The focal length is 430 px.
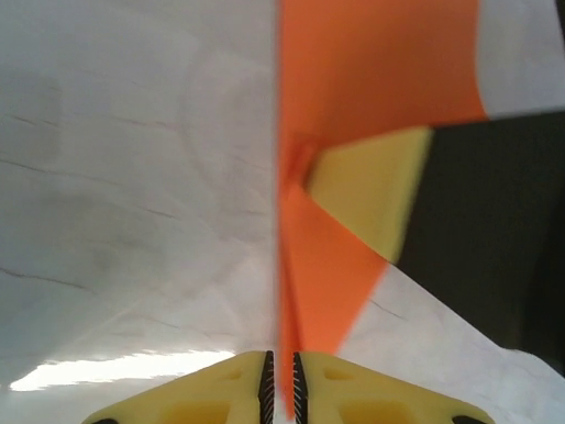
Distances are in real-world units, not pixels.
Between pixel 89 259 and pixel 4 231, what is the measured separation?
0.063ft

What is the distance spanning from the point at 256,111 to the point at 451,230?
0.061 meters

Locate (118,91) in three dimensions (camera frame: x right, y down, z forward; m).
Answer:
(-0.039, -0.029, 0.101)

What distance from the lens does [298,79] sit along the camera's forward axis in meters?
0.129

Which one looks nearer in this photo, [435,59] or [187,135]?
[187,135]

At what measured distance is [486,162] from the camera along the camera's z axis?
10.1cm

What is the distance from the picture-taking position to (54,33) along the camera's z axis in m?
0.092

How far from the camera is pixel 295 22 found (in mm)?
125

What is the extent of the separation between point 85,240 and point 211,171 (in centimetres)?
3.7

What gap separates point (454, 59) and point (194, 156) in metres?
0.114

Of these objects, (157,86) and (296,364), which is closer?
(296,364)

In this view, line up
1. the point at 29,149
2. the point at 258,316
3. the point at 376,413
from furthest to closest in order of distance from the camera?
the point at 258,316, the point at 29,149, the point at 376,413

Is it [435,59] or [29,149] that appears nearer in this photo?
[29,149]

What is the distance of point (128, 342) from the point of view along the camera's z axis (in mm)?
114

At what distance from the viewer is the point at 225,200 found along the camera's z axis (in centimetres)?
12.3

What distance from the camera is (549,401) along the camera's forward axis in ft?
0.911

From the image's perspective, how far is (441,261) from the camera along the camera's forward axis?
103mm

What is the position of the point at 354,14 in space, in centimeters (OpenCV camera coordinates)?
(2.3, -6.3, 13.6)

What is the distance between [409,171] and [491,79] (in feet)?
0.350

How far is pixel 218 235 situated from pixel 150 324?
0.030 metres

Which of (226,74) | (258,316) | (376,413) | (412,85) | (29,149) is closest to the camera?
(376,413)

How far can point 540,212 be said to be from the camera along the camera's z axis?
0.318 ft

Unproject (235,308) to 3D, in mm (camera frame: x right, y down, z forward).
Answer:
(-14, 29, 131)
